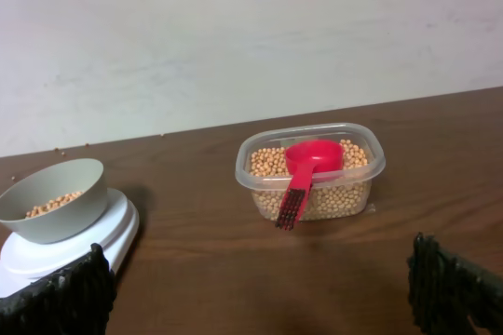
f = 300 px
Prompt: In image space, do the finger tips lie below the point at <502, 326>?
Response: No.

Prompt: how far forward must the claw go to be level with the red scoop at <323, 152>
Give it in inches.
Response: 9.9 inches.

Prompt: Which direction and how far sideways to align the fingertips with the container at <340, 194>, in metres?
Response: 0.090 metres right.

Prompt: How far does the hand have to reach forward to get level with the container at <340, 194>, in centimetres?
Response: 20.5 centimetres.

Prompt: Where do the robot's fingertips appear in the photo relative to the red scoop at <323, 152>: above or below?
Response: Below.

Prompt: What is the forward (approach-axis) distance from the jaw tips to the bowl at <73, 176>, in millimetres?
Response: 281 millimetres.

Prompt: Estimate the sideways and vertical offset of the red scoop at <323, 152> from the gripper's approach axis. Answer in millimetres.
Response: 79 millimetres right, 59 millimetres down.

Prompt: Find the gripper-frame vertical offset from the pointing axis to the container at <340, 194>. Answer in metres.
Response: 0.087 metres down.

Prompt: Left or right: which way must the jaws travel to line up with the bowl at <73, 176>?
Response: Left.

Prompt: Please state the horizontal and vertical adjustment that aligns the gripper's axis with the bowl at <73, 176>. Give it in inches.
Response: 9.4 inches left, 4.2 inches down.

